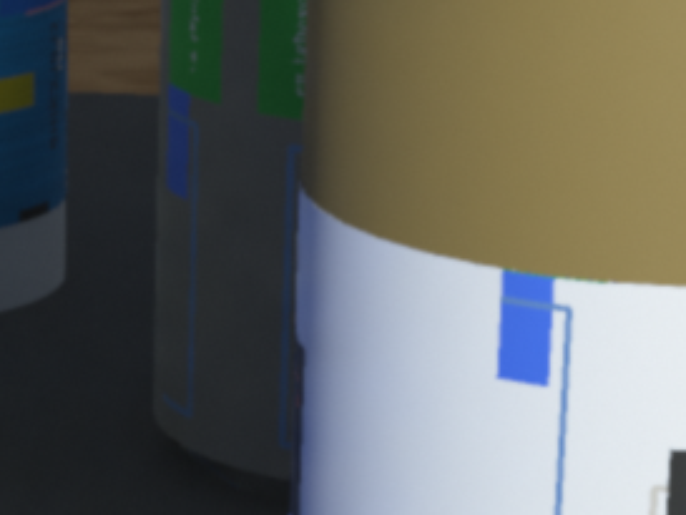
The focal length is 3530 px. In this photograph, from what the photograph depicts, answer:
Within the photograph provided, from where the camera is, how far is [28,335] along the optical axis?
59.8 cm

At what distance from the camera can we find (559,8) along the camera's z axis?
0.260 metres

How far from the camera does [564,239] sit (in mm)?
263

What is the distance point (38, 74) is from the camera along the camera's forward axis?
1.996 ft

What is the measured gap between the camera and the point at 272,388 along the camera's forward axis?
0.509 m

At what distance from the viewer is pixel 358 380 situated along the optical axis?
27.7 cm

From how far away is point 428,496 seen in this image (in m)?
0.273

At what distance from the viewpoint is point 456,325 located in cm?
26.9
